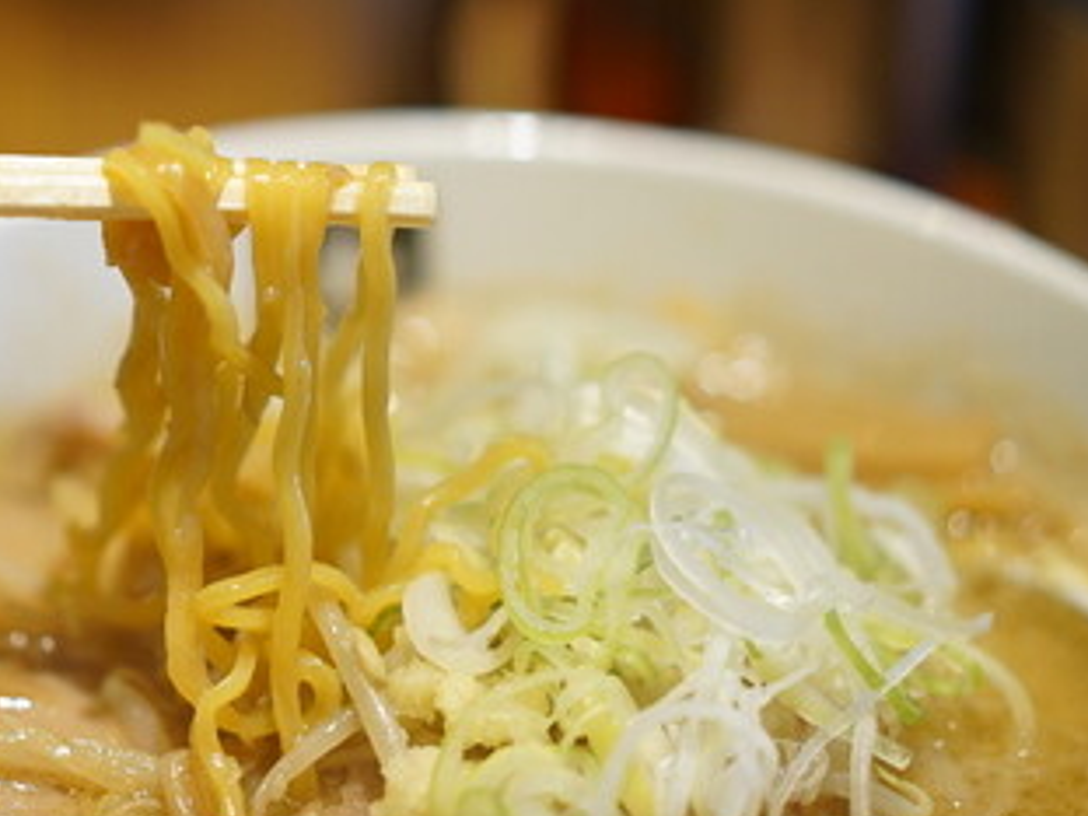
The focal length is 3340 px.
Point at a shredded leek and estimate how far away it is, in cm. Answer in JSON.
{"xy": [652, 653], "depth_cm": 37.6}
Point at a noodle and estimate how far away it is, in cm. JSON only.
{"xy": [246, 450], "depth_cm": 40.0}
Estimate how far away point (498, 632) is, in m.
0.38
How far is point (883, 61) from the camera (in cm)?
61.2
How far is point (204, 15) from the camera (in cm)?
55.8
